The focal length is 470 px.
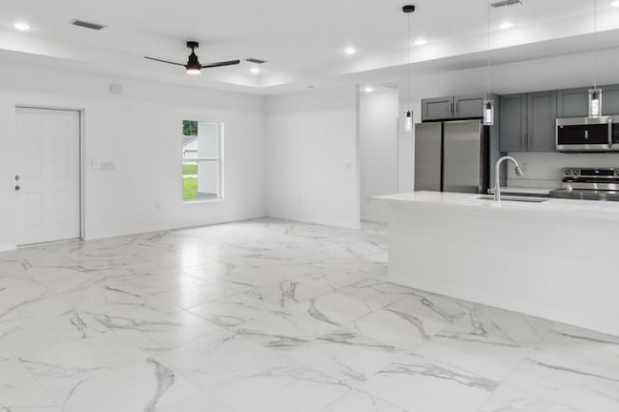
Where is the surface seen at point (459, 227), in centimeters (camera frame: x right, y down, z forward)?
(134, 18, 417)

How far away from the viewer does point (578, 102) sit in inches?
200

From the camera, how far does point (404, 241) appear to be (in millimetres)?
4585

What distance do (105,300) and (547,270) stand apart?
3666mm

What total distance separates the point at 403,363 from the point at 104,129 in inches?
236

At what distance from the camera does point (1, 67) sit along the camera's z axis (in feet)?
20.0

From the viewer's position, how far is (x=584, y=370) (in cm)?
280

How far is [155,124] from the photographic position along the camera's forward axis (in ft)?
25.5

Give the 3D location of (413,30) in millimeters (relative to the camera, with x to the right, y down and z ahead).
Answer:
(1180, -1980, 5124)

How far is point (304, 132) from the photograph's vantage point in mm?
8738

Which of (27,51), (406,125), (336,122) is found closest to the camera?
(406,125)

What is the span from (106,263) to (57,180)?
2.04 metres

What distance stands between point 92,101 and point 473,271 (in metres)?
5.85

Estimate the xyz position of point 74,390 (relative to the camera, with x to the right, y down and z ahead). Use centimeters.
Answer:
(-124, 97, 267)

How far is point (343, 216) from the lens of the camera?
828 centimetres

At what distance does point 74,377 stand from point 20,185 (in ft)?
15.3

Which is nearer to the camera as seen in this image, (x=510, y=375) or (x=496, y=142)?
(x=510, y=375)

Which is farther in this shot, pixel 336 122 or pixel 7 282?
pixel 336 122

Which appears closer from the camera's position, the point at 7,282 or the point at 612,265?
the point at 612,265

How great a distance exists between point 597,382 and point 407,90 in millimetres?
4998

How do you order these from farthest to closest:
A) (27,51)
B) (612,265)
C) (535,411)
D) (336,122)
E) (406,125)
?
1. (336,122)
2. (27,51)
3. (406,125)
4. (612,265)
5. (535,411)

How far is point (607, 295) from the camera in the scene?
11.0ft

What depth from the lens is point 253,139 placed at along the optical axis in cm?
922
